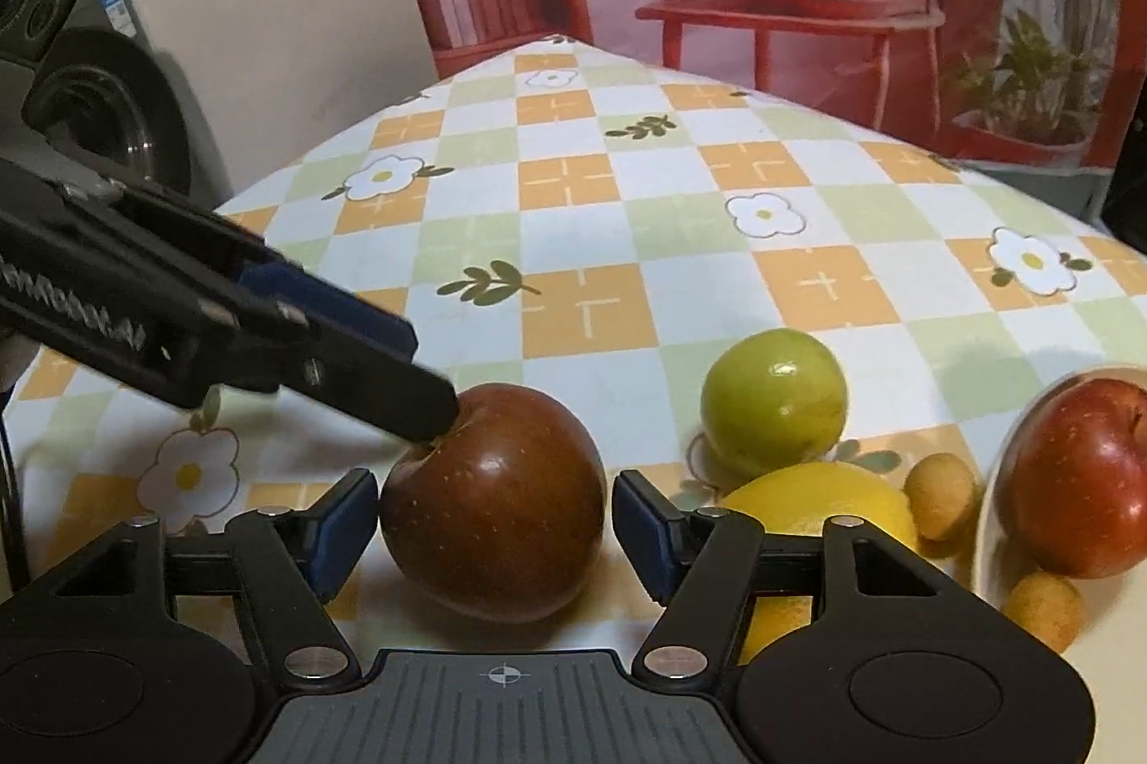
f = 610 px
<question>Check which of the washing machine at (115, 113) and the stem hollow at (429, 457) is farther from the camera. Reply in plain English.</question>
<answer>Looks like the washing machine.</answer>
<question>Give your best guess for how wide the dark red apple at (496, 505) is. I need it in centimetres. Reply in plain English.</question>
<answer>5.2 cm or so.</answer>
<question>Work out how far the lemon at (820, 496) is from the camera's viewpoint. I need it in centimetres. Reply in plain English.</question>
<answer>Roughly 12.5 cm.</answer>
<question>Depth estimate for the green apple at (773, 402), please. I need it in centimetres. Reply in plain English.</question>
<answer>I'd say 16.0 cm.</answer>
